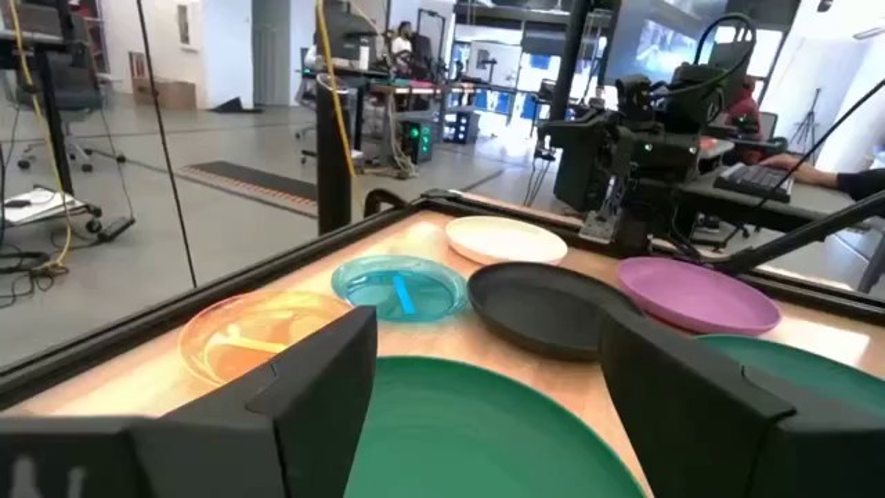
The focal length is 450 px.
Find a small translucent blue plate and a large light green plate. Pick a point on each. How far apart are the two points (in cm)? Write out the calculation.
Small translucent blue plate: at (412, 289), depth ≈ 53.5 cm
Large light green plate: at (468, 436), depth ≈ 31.5 cm
Gap in the image plane ≈ 10.2 cm
Depth gap = 53.5 - 31.5 = 22.0 cm
Straight-line distance = sqrt(gap in the image plane^2 + depth gap^2) = sqrt(10.2^2 + 22.0^2) = 24.2 cm
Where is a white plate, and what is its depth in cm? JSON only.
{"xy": [492, 240], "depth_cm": 72.8}
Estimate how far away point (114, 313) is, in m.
1.927
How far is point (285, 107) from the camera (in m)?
6.020
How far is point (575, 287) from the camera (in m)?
0.588
